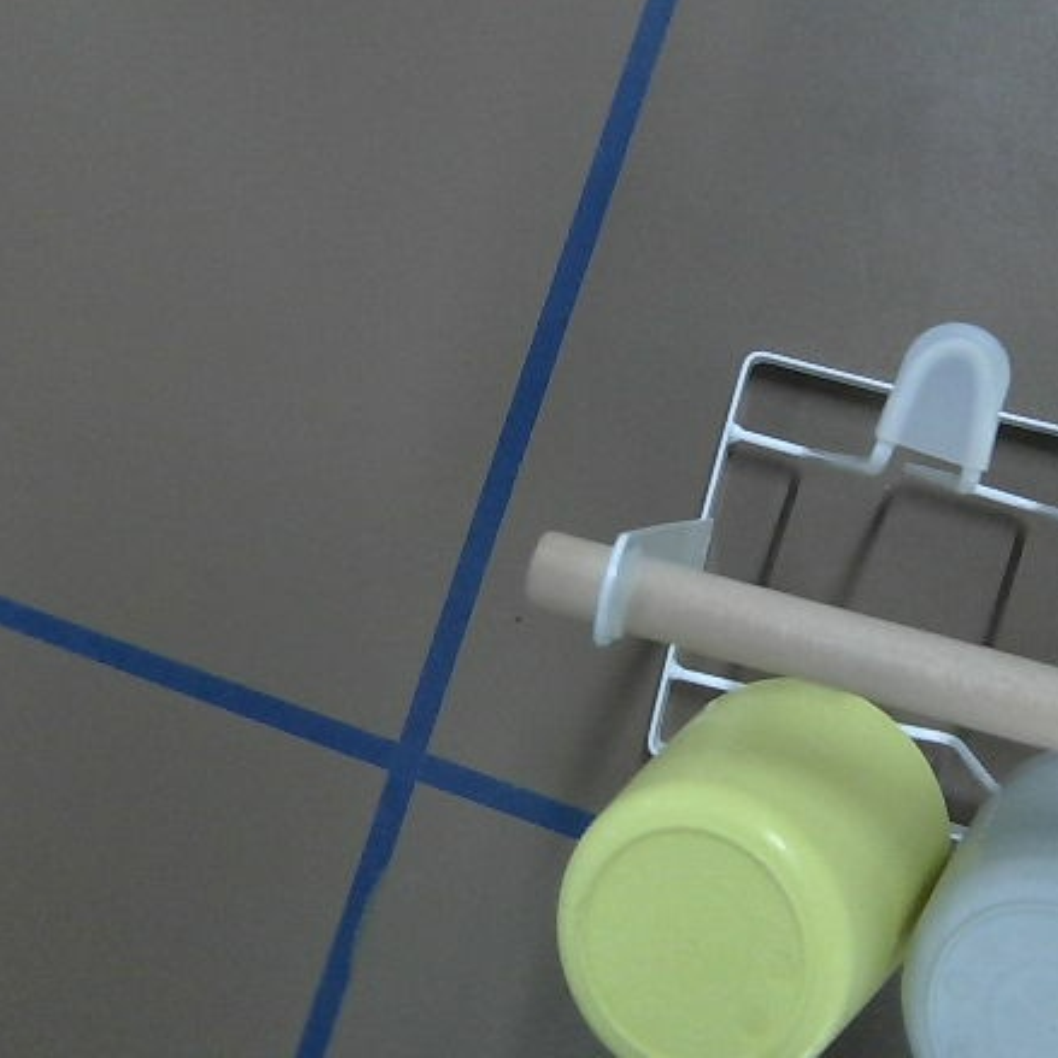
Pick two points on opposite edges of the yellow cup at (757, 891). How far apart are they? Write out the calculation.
Physical size ~ 5.9 cm
Edges: (634, 777), (870, 997)
Size in the image = sqrt((870 - 634)**2 + (997 - 777)**2) = 323 px
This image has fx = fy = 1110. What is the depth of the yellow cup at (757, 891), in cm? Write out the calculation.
Distance from the camera = focal length * physical size / size in the image = 1110 * 5.9 / 323 = 20.3 cm
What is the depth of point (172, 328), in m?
0.386
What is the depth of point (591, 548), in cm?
19.3
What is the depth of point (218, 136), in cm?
38.7
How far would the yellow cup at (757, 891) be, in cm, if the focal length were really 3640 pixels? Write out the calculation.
Distance from the camera = focal length * physical size / size in the image = 3640 * 5.9 / 323 = 66.5 cm
